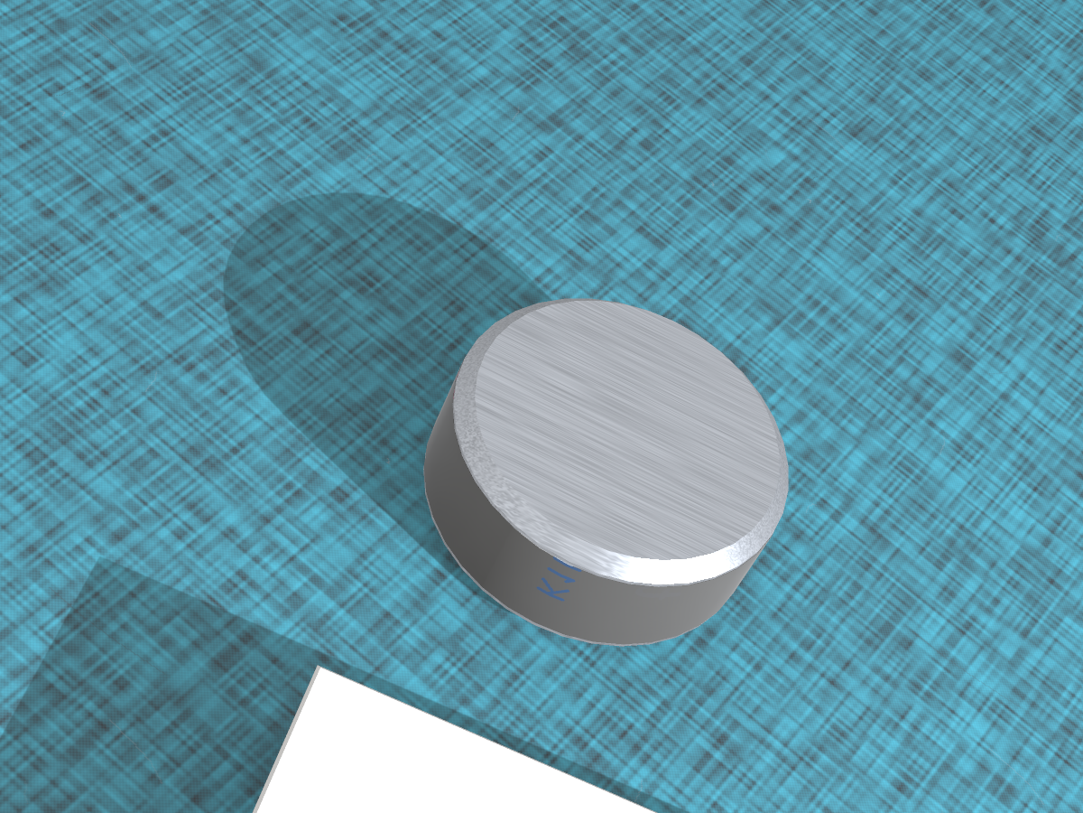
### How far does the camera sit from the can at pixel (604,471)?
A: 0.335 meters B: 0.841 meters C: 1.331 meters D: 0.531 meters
D

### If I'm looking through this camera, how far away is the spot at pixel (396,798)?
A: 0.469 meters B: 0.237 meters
A

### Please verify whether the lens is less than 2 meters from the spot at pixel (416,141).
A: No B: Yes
B

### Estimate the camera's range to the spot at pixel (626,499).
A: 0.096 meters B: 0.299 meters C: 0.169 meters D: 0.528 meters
D

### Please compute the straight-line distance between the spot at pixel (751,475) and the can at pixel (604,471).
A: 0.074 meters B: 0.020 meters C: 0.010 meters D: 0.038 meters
D

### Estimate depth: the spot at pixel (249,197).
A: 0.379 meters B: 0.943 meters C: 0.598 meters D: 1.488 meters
C

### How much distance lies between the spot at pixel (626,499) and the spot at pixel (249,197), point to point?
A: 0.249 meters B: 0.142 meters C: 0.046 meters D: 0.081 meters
B

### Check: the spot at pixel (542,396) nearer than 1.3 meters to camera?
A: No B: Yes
B

